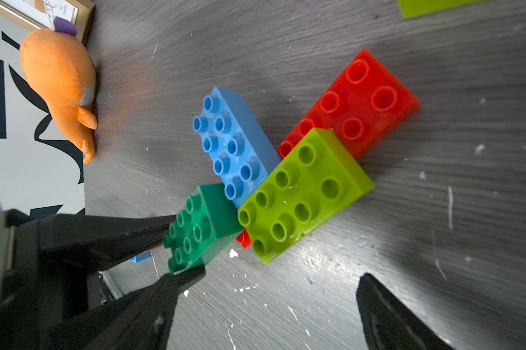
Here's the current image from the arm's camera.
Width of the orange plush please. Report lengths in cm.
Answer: 10.8 centimetres
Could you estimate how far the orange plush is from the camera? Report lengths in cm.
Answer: 37.6 centimetres
